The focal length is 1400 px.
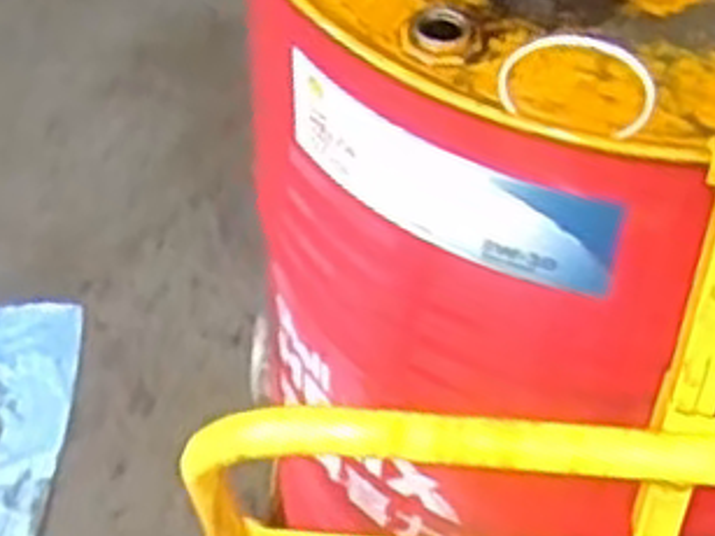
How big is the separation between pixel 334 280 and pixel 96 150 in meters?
1.009

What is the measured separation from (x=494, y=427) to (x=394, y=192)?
0.514 ft

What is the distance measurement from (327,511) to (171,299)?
574 mm

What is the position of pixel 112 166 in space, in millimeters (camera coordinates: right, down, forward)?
(-346, -144, 1975)

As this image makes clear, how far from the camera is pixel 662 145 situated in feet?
2.421

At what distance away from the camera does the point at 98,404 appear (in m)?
1.703

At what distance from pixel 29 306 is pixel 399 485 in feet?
2.922

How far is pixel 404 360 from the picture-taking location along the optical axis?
1059mm

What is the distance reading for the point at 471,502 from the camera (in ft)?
3.567

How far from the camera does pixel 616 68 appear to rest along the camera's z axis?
0.784m

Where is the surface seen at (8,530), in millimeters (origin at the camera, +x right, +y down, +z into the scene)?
(-402, 301, 1632)

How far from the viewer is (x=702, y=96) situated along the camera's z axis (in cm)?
76.5

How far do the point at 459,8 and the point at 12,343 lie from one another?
112.5 cm

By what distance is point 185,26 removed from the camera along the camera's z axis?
2131 mm

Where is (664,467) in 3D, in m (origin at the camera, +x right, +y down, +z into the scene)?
(0.169, 0.109, 0.779)

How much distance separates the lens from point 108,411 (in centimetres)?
169.4

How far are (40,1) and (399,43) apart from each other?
1.436m

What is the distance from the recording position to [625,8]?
32.67 inches
